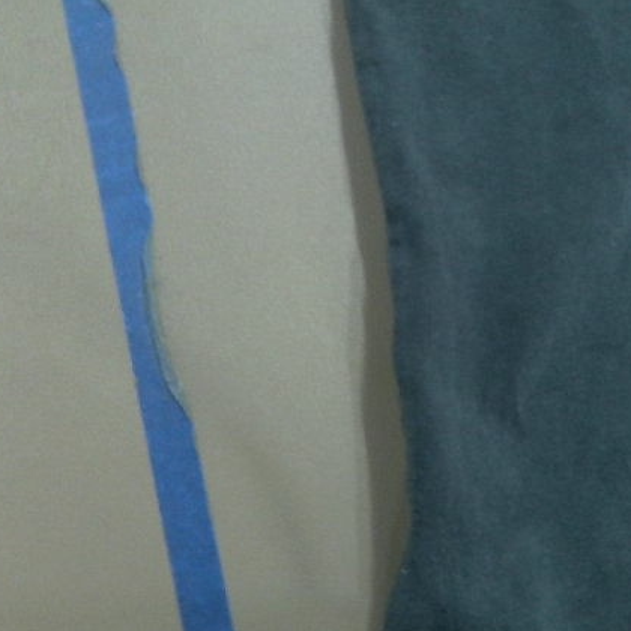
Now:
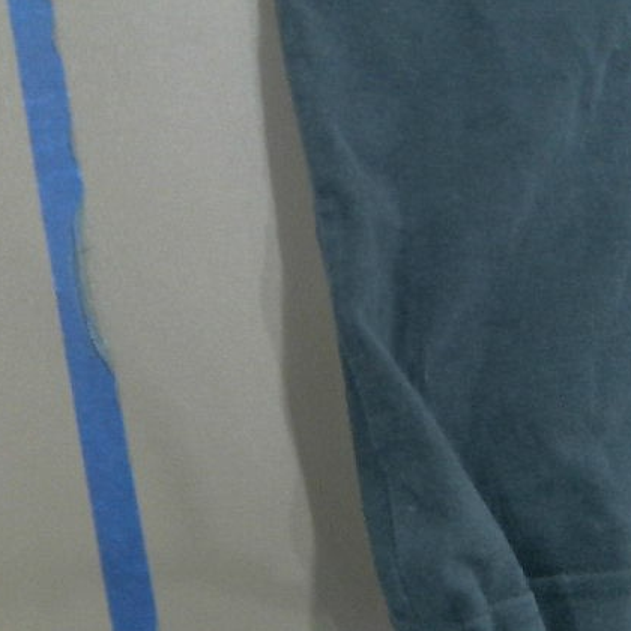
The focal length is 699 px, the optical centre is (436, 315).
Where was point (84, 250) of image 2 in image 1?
[155, 283]
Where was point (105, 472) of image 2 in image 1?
[185, 528]
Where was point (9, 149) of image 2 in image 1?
[72, 176]
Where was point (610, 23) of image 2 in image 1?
out of view
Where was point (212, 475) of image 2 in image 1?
[299, 527]
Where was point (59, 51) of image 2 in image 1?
[121, 67]
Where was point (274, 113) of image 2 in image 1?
[351, 125]
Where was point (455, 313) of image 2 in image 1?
[555, 338]
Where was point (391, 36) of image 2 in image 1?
[474, 36]
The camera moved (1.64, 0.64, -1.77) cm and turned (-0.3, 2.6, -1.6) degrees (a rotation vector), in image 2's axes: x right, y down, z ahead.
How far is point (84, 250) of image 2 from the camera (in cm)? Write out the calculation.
In image 1: (155, 283)
Lens distortion: small
With the camera's turn undone = (155, 283) rotated by (0.3, -2.6, 1.6) degrees = (118, 270)
Shift in x = 118 − 84 = 34 px
Pixels from centre = 118 − 436 = -318 px
Depth = (focal length × move right − pixels from centre × move ahead) ÷ shift = (699 × 1.64 − (-318) × (-1.77)) ÷ 34 = (1146.36 − 562.86) ÷ 34 = 583.5 ÷ 34 = 17.2 cm
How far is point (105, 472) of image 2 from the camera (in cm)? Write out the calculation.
In image 1: (185, 528)
Lens distortion: small
With the camera's turn undone = (185, 528) rotated by (0.3, -2.6, 1.6) degrees = (143, 520)
Shift in y = 520 − 472 = 48 px
Pixels from centre = 520 − 315 = 205 px
Depth = (focal length × move down − pixels from centre × move ahead) ÷ shift = (699 × 0.64 − 205 × (-1.77)) ÷ 48 = (447.36 − (-362.85)) ÷ 48 = 810.21 ÷ 48 = 16.9 cm
